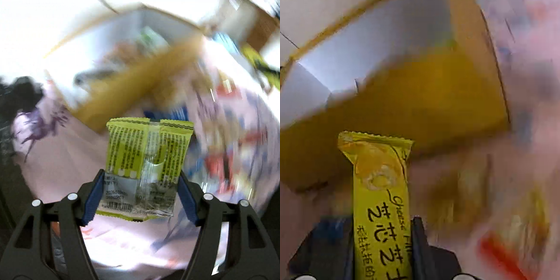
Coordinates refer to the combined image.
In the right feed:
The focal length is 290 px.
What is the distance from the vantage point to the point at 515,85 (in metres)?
0.315

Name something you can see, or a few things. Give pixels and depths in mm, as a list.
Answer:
- long yellow snack bar wrapper (389, 270): 91 mm

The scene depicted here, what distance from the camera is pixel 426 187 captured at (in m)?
0.305

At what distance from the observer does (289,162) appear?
35.9cm

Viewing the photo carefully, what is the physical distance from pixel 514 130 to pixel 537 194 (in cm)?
8.5

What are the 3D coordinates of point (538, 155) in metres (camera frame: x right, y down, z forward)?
(0.107, 0.013, 0.251)

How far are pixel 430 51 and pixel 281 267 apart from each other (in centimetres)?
35.3

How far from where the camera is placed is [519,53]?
0.341m

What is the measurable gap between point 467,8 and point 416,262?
297 millimetres

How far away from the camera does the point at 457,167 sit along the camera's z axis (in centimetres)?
27.6

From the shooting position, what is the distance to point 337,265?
3.30 inches

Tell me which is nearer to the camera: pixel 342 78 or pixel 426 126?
pixel 426 126

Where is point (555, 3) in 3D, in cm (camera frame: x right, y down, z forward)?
(19.3, -19.0, 35.0)

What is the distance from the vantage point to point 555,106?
26.5 centimetres

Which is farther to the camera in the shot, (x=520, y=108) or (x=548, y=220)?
(x=520, y=108)

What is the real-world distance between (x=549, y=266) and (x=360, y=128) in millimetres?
217

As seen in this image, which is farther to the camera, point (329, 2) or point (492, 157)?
point (329, 2)

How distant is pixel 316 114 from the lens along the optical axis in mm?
279
